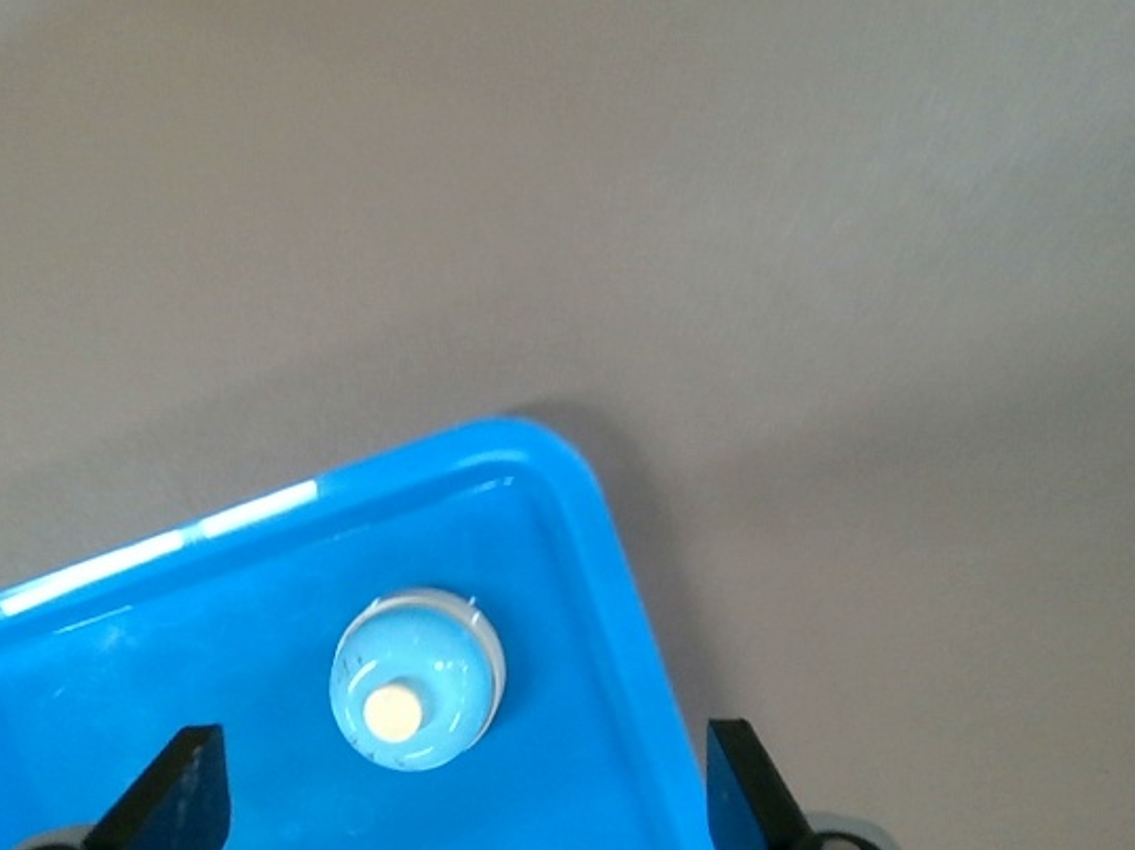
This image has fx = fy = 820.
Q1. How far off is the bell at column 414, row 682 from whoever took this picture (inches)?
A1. 11.1

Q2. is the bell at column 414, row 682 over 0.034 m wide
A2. Yes

